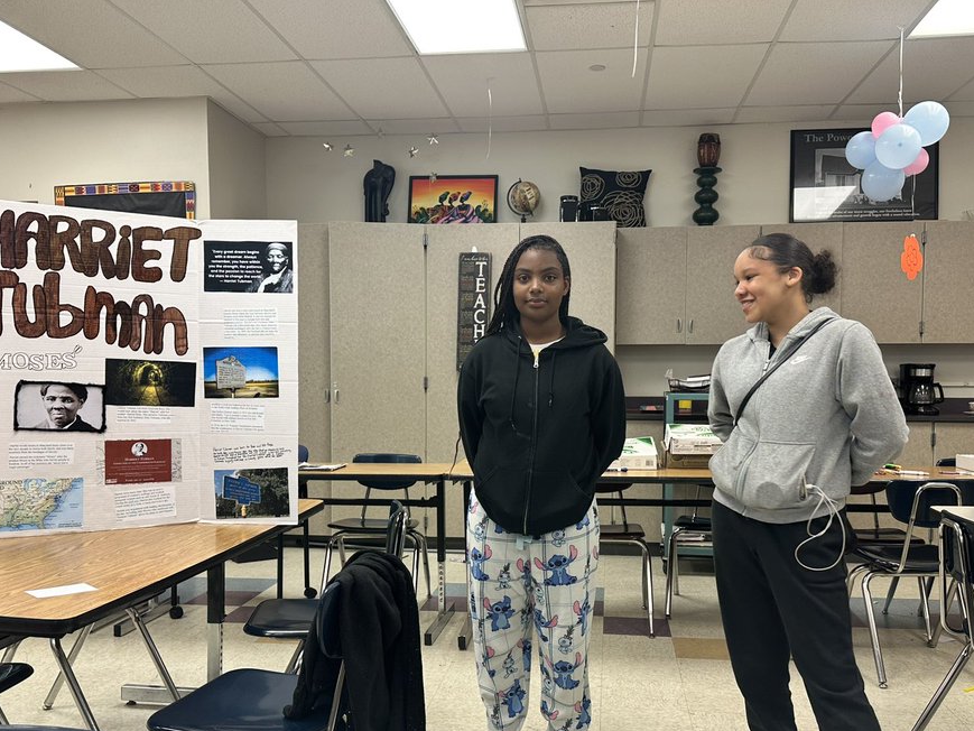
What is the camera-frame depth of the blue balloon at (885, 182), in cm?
497.7
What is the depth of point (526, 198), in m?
6.727
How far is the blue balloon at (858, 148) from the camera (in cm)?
487.9
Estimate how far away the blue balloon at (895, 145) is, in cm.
445.7
